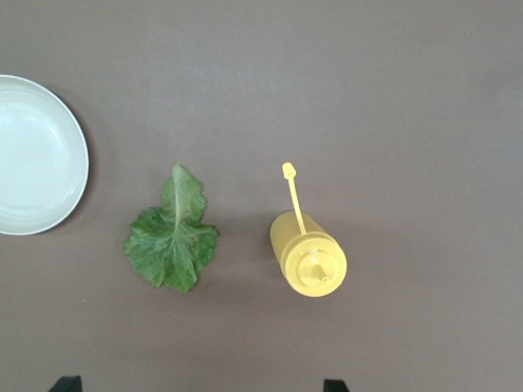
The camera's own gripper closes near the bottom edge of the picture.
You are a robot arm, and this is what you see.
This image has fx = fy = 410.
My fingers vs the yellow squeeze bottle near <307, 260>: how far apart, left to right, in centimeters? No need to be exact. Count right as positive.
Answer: +8
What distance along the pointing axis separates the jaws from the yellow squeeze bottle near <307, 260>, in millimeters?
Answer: 233
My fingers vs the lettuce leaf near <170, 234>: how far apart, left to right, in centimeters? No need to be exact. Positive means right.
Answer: -7
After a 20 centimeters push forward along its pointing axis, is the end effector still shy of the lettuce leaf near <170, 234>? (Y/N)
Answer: Y.
